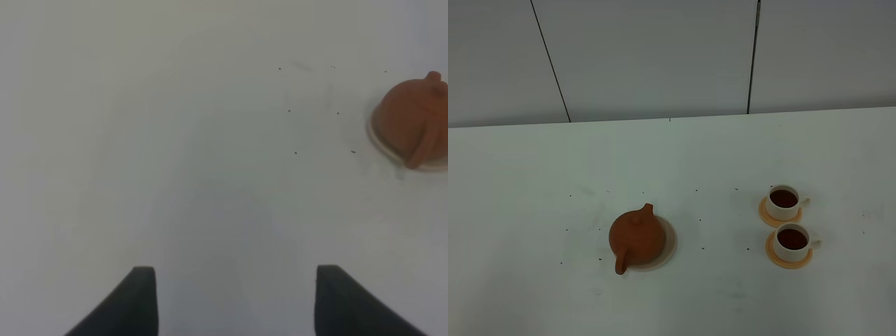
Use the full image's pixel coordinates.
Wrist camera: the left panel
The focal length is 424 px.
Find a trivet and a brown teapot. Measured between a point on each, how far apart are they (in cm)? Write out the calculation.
Trivet: pixel (381, 143), depth ~ 42.0 cm
Brown teapot: pixel (415, 119), depth ~ 39.7 cm
Offset across the image ~ 3.1 cm
Depth offset = 42.0 - 39.7 = 2.3 cm
Straight-line distance = sqrt(offset across the image**2 + depth offset**2) = sqrt(3.1**2 + 2.3**2) = 3.9 cm
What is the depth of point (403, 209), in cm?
38.1
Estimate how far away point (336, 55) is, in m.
0.493
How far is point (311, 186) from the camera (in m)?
0.394
